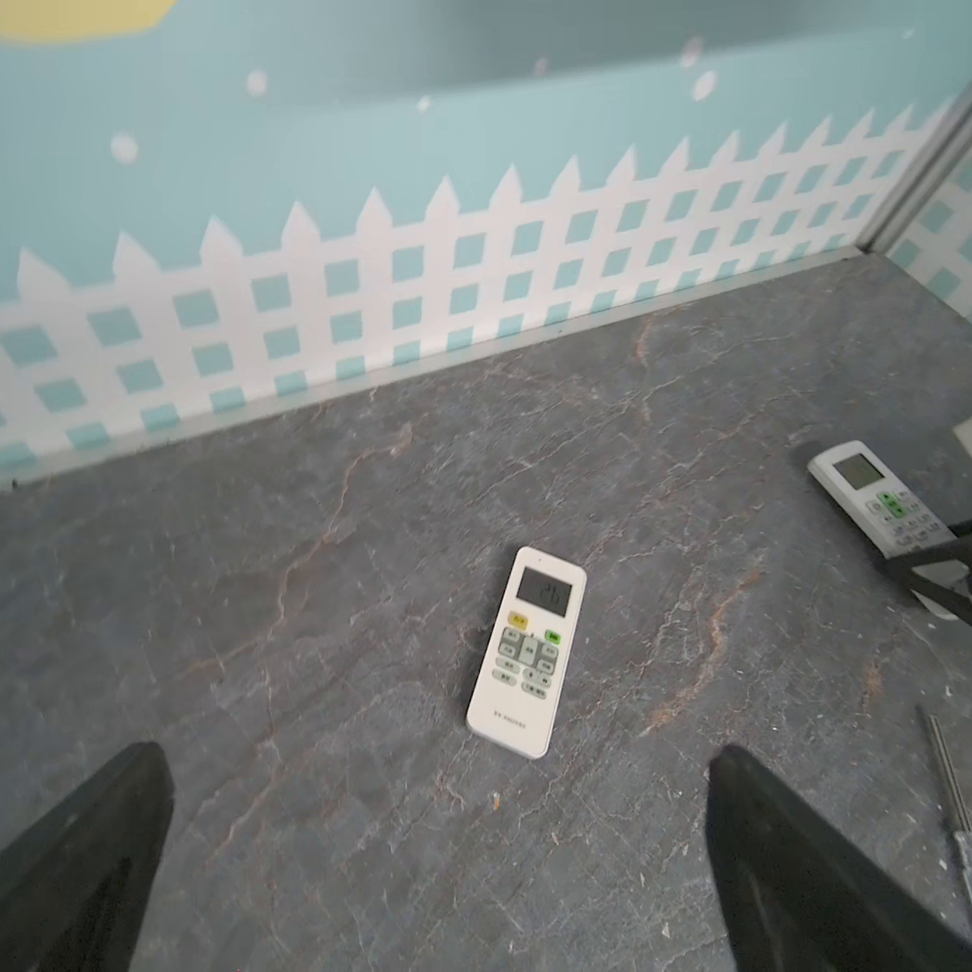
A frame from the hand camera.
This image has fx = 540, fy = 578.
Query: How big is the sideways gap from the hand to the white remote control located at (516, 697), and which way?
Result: Right 5.9 cm.
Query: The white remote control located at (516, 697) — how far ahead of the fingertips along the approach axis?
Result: 19.6 cm.
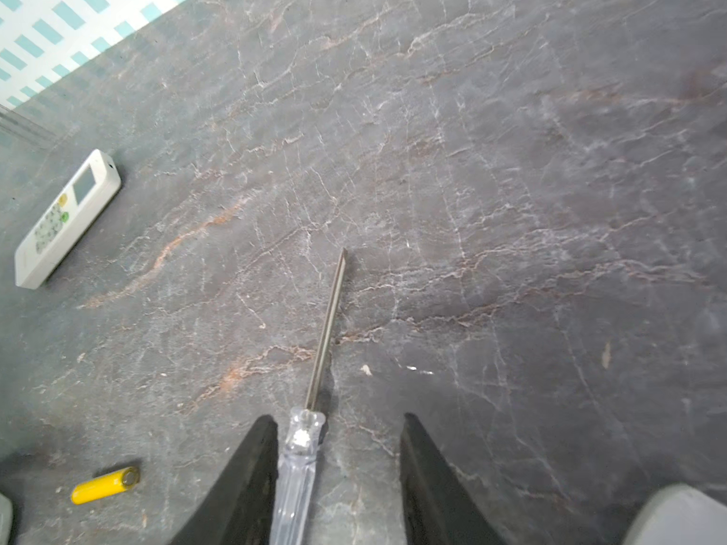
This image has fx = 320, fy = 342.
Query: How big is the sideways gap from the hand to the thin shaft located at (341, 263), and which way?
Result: Right 0.3 cm.
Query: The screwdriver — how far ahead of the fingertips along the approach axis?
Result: 2.6 cm.
